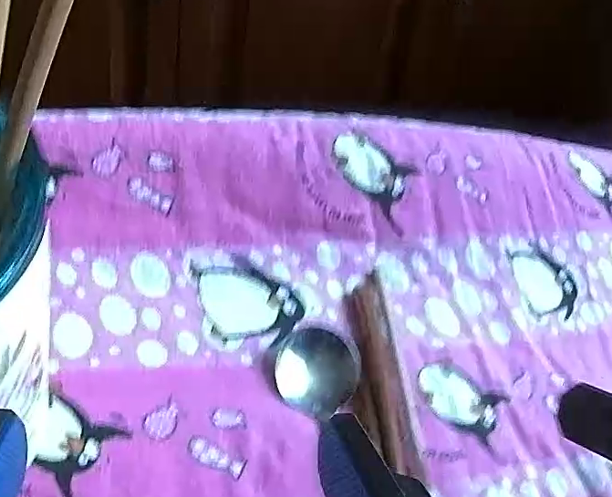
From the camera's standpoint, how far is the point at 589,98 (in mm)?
988

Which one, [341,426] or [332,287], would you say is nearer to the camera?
[341,426]

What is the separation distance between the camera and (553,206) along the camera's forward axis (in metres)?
0.36

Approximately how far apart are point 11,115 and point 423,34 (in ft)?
2.58

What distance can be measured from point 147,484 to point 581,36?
1.03 m

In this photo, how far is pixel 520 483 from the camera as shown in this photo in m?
0.24

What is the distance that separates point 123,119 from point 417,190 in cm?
17.2

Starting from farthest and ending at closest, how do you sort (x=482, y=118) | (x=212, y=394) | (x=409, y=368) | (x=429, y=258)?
(x=482, y=118) → (x=429, y=258) → (x=409, y=368) → (x=212, y=394)

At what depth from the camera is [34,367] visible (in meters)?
0.16

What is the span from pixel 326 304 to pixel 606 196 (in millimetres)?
250

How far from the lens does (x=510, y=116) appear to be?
981 mm

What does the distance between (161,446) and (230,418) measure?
0.107ft

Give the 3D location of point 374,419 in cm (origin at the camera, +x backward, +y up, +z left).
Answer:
(-24.8, -7.6, -3.3)

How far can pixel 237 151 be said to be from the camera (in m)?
0.30

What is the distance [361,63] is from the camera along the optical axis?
827 mm

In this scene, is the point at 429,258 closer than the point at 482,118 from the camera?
Yes

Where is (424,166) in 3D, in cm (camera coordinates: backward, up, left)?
(-33.5, 4.9, -7.3)

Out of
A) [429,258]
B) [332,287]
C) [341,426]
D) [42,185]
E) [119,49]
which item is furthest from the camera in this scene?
[119,49]

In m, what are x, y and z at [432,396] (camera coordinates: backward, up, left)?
(-0.268, -0.071, -0.065)

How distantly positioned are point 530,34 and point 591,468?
2.665 feet

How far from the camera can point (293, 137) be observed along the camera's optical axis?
1.024ft

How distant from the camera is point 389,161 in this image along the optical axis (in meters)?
0.33

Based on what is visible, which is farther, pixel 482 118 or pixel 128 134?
pixel 482 118
